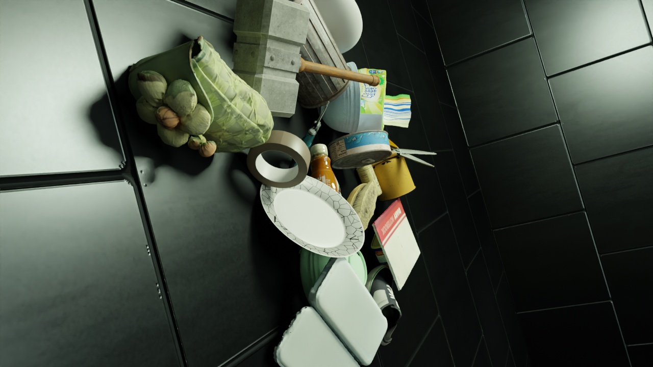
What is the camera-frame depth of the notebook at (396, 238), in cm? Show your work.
Edge pixels: (398, 198), (400, 290)
Physical span parallel to the image plane: about 20.8 cm
Span in pixels = sqrt((400 - 398)^2 + (290 - 198)^2) = 92 px
Focal length: about 470 px
Distance = focal length * physical span / span in pixels = 470 * 20.8 / 92 = 106.3 cm
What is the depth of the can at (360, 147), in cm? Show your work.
Edge pixels: (329, 156), (389, 141)
Physical span parallel to the image plane: about 12.9 cm
Span in pixels = sqrt((389 - 329)^2 + (156 - 141)^2) = 62 px
Distance = focal length * physical span / span in pixels = 470 * 12.9 / 62 = 97.8 cm
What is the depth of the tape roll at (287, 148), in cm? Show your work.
Edge pixels: (246, 158), (310, 158)
Physical span parallel to the image plane: about 9.7 cm
Span in pixels = 310 - 246 = 64 px
Distance = focal length * physical span / span in pixels = 470 * 9.7 / 64 = 71.2 cm
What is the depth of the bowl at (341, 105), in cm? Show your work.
Edge pixels: (355, 63), (331, 128)
Physical span parallel to the image plane: about 14.5 cm
Span in pixels = sqrt((355 - 331)^2 + (128 - 63)^2) = 69 px
Distance = focal length * physical span / span in pixels = 470 * 14.5 / 69 = 98.8 cm
